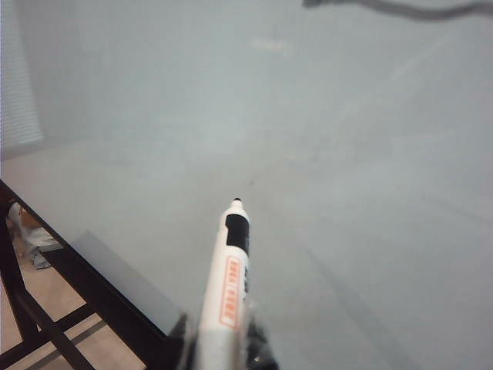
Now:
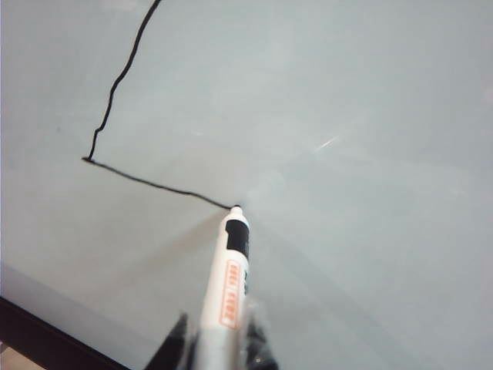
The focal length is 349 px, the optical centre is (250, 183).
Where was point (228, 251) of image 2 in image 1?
moved
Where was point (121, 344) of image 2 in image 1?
out of view
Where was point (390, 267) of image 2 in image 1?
out of view
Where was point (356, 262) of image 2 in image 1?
out of view
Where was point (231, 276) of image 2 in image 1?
moved
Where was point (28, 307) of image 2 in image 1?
[156, 316]
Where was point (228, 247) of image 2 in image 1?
moved
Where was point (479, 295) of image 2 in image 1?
out of view
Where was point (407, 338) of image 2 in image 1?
out of view
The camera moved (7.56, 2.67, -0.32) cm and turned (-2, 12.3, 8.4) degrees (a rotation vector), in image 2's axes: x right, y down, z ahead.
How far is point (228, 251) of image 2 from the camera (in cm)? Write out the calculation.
Match in image 1: it moved, so can't triangulate
Estimated depth ≈ 13.7 cm
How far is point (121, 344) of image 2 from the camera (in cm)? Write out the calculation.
Match in image 1: out of view, so can't triangulate
Estimated depth ≈ 34.6 cm
